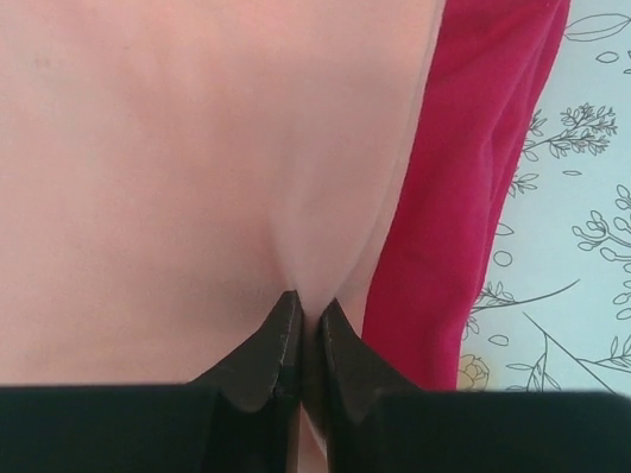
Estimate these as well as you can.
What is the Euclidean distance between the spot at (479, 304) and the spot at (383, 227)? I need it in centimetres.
The vector from the spot at (479, 304) to the spot at (383, 227) has a length of 5.2 cm.
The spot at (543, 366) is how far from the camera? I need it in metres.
From the lens, the spot at (543, 366) is about 0.168 m away.
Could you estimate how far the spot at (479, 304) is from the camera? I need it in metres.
From the viewpoint of this photo, the spot at (479, 304) is 0.173 m away.
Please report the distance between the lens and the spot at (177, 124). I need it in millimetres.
From the viewpoint of this photo, the spot at (177, 124) is 163 mm away.
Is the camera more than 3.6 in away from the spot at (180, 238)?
Yes.
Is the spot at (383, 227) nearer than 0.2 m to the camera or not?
Yes.
